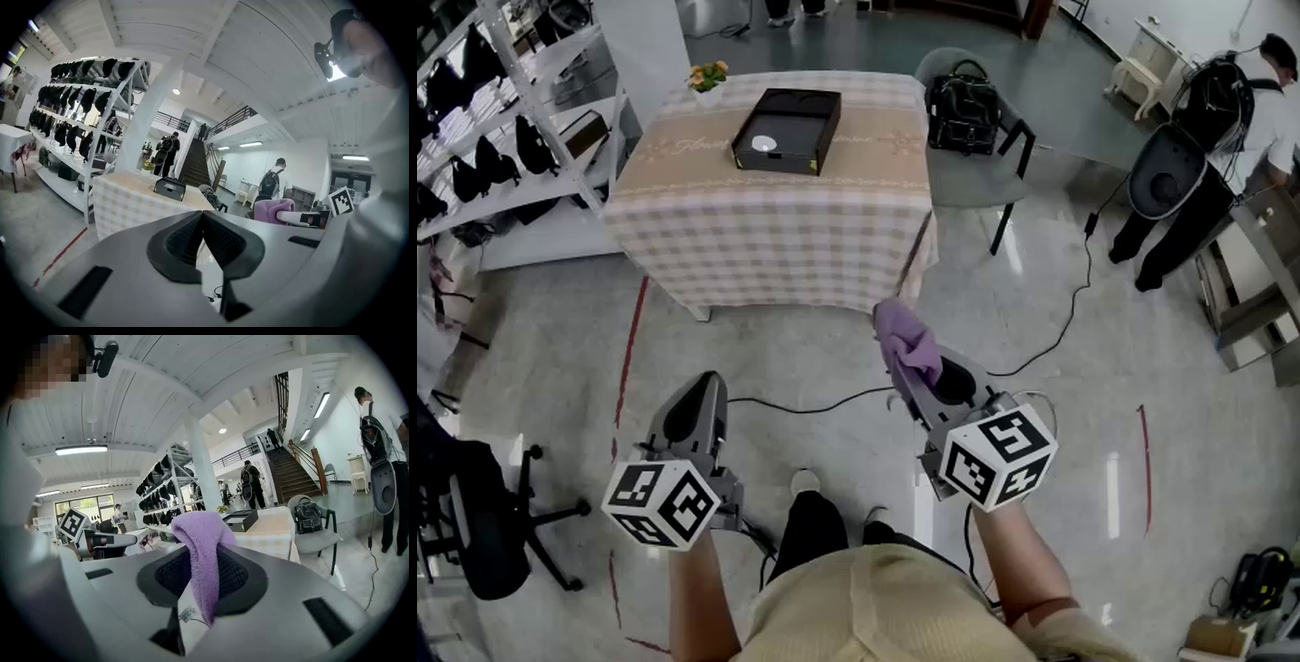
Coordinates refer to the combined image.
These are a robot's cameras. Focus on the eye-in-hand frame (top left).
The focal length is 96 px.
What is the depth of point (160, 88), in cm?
109.9
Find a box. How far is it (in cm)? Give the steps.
Position in the image: (171, 188)
Edges: (156, 182), (185, 193)
Size in the image = sqrt((185 - 156)**2 + (193 - 182)**2) = 31 px
True size ~ 20.2 cm
Depth = focal length * true size / size in the image = 96 * 20.2 / 31 = 62.6 cm
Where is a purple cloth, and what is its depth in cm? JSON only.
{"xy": [275, 207], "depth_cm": 19.9}
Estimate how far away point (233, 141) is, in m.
4.479
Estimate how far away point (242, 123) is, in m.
3.150
